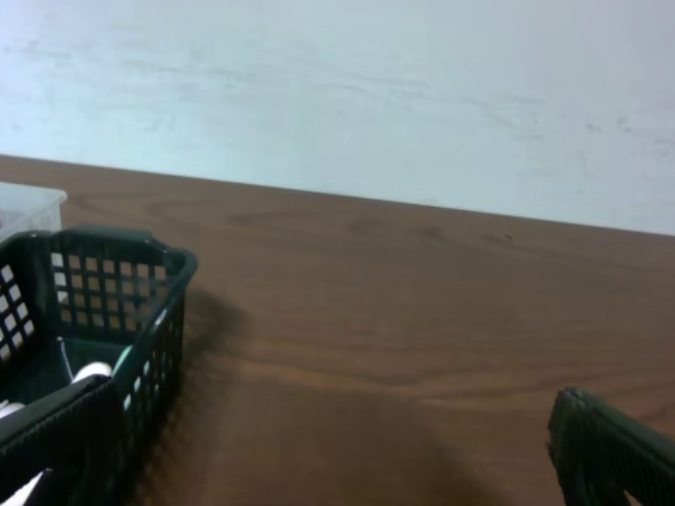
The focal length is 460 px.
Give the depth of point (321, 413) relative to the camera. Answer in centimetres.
30.8 centimetres

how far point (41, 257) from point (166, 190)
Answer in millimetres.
294 millimetres

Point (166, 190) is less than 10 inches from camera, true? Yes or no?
no

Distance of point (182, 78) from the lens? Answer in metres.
0.547 metres

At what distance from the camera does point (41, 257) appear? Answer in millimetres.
301 millimetres

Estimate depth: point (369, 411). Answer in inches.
12.4 inches

